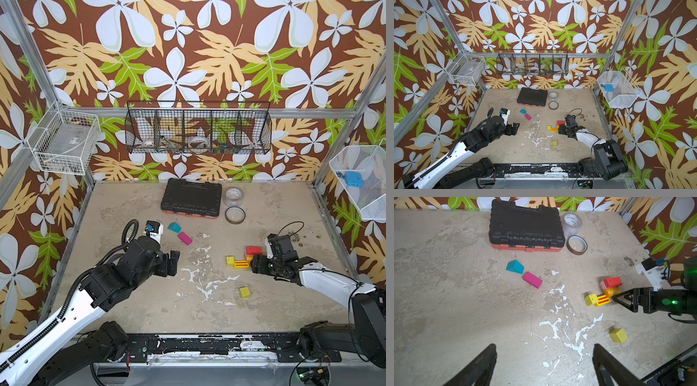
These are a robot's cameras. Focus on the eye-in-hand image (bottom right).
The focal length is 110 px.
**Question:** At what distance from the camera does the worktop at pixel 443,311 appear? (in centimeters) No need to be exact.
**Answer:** Somewhere near 28 cm.

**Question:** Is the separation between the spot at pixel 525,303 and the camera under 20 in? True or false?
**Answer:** True.

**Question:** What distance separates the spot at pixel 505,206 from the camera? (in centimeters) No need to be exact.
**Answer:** Its depth is about 40 cm.

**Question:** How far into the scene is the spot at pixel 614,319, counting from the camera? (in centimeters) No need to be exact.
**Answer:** About 37 cm from the camera.

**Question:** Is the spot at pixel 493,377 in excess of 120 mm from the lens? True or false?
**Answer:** True.

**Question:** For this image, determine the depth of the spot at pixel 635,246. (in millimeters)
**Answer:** 561 mm, roughly.

